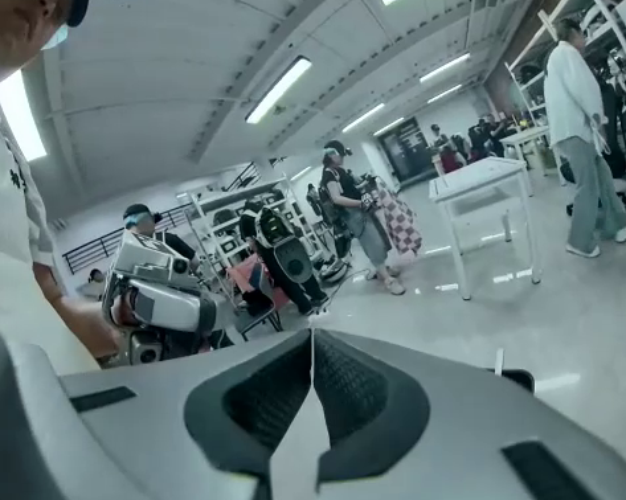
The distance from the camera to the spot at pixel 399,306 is 1.56 m.
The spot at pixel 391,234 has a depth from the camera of 1.87 m.
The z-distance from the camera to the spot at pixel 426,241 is 2.35 m.
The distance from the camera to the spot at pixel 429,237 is 2.41 m.
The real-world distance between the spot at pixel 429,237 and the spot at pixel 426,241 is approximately 0.11 m.
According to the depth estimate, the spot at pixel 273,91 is 1.94 m from the camera.
